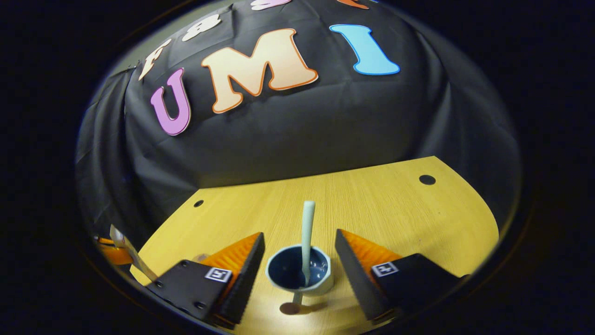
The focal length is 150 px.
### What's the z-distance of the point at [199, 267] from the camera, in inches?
2.4 in.

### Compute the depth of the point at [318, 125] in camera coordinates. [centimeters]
43.1 cm.

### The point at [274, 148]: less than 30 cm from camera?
Nope.

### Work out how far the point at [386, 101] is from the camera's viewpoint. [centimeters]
35.4 cm.

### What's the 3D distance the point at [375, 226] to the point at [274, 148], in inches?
15.6 in.

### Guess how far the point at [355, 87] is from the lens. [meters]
0.351 m.

